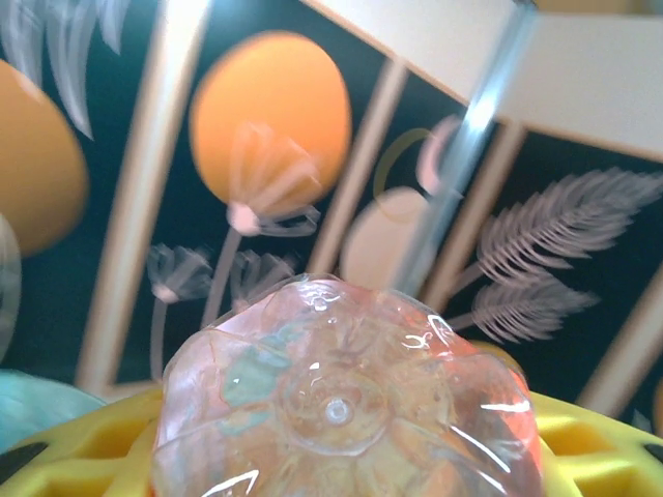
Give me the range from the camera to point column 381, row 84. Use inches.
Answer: about 26.5 inches
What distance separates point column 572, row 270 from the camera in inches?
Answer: about 27.9 inches
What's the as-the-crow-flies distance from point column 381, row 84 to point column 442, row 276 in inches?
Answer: about 16.9 inches
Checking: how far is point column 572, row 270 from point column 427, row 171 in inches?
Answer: about 12.9 inches
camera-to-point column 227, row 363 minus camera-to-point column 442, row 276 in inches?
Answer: about -32.5 inches
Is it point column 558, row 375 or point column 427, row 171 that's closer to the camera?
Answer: point column 558, row 375
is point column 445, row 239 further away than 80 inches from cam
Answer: no
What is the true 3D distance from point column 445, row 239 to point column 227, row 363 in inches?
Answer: about 34.3 inches
